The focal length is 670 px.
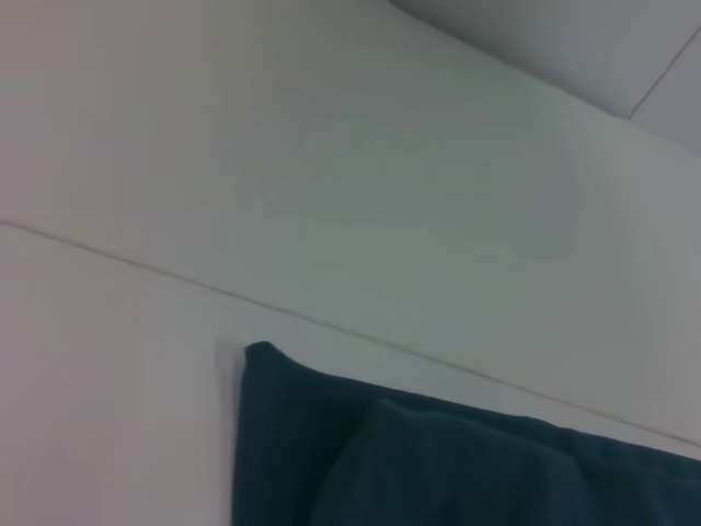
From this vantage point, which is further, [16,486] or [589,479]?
[589,479]

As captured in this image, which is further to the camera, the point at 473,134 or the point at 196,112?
the point at 473,134

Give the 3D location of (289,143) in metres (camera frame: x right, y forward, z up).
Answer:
(-0.038, 0.472, 0.088)

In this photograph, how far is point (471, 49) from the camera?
85.2cm

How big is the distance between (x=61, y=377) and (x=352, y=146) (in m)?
0.307

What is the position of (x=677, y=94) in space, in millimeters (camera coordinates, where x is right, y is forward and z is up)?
(453, 916, 235)

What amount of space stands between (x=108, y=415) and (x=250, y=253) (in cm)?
13.1

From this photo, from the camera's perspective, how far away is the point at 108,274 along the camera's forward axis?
311 mm

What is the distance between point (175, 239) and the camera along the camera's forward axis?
1.143 feet

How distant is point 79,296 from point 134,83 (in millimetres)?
194

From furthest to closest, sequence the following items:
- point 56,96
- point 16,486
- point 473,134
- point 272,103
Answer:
point 473,134 > point 272,103 > point 56,96 > point 16,486

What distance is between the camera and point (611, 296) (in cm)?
52.1

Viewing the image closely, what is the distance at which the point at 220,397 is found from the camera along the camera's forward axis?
291 mm

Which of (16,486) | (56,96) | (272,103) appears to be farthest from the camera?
(272,103)

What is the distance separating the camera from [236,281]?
346 millimetres

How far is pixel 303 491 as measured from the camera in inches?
10.94

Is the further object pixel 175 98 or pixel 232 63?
pixel 232 63

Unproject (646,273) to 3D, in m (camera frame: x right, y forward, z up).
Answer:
(0.262, 0.583, -0.005)

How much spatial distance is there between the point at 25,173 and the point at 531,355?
303 millimetres

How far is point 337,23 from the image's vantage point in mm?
693

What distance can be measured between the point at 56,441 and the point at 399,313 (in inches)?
7.93

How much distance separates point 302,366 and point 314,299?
0.059 m

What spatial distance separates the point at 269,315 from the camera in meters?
0.341
